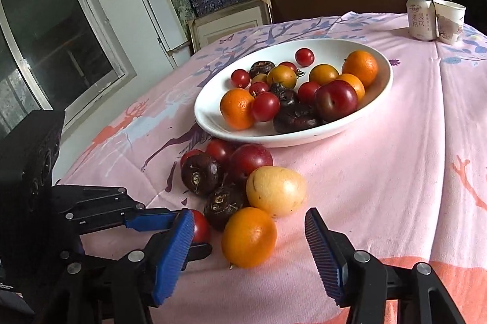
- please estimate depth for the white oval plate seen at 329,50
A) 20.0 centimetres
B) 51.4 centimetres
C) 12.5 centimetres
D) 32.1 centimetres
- D) 32.1 centimetres
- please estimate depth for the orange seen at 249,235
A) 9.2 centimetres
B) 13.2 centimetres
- B) 13.2 centimetres
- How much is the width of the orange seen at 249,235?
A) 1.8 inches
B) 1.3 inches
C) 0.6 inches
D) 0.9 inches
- B) 1.3 inches
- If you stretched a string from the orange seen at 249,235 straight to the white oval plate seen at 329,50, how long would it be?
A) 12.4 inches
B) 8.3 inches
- A) 12.4 inches
